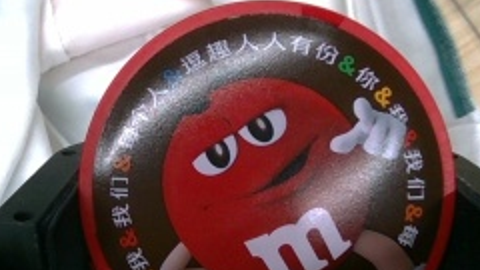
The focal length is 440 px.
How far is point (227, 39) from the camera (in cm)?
7.3
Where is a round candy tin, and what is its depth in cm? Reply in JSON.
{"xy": [269, 177], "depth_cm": 7.4}
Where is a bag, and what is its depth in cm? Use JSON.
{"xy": [51, 1], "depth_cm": 23.9}
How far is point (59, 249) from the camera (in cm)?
7.2
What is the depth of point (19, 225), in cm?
6.7
